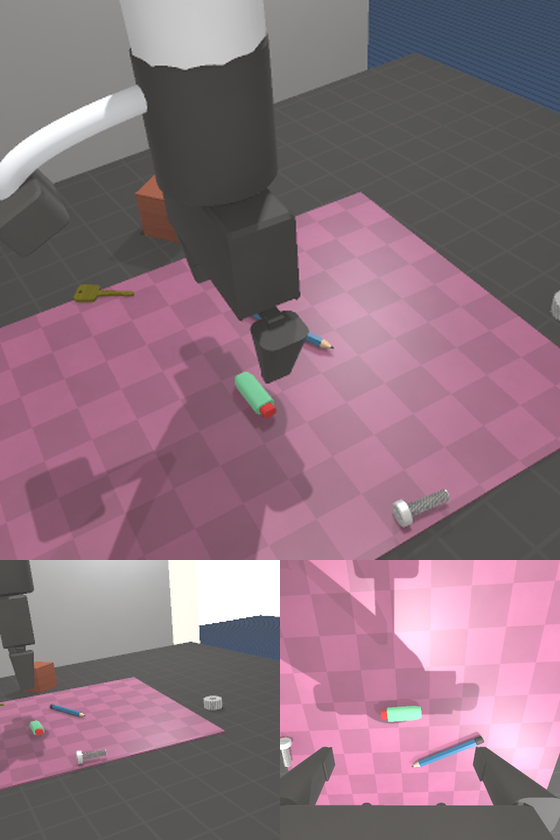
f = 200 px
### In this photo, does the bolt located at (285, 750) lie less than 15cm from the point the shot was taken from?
no

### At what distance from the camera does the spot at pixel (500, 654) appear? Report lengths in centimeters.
20.3cm

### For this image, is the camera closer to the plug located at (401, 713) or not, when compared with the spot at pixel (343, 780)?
yes

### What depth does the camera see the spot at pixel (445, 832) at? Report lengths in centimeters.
7.9cm

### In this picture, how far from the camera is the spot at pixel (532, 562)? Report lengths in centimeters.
17.3cm

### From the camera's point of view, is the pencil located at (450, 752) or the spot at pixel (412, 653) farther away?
the pencil located at (450, 752)

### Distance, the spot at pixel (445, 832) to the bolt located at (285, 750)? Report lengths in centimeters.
21.3cm

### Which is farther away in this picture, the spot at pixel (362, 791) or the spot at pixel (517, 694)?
the spot at pixel (362, 791)

